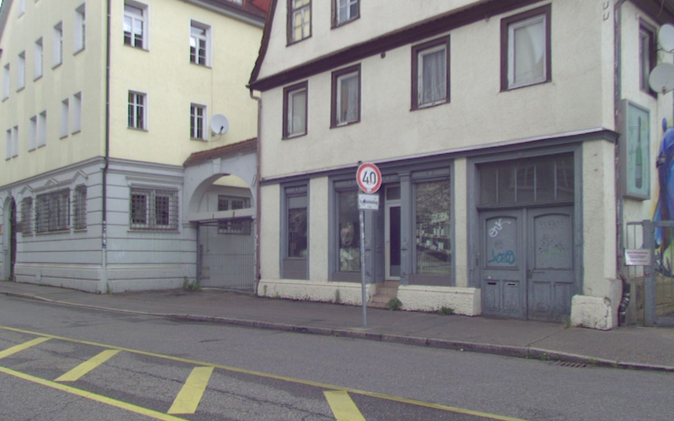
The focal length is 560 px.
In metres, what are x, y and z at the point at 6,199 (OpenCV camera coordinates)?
(-15.83, -0.51, 25.58)

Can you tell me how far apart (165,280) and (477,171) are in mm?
12164

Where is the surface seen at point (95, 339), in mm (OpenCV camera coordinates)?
(-4146, 2155, 9200)

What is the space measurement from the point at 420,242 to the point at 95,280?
11.2m

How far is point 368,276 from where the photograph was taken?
1460 cm

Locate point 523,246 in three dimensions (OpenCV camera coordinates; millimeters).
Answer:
(3909, 756, 12241)

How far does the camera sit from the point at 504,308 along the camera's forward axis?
12429mm

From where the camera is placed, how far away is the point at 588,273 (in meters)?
11.1

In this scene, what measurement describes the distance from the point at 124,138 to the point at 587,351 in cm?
1582

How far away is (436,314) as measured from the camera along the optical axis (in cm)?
1278

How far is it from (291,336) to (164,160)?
39.0 feet

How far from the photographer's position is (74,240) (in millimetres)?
19831

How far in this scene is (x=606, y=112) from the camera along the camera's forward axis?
440 inches

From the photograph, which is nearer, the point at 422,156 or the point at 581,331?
the point at 581,331

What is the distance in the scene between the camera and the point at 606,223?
10989 mm

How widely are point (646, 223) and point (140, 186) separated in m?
15.3

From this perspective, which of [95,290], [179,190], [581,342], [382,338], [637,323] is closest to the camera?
[581,342]

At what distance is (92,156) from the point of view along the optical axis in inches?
737

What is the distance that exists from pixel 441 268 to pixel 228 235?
1101cm

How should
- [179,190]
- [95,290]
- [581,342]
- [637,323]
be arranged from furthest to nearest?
[179,190]
[95,290]
[637,323]
[581,342]

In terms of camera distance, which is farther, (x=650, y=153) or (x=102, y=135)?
(x=102, y=135)

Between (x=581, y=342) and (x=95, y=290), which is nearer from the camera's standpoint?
(x=581, y=342)

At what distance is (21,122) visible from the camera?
2398cm
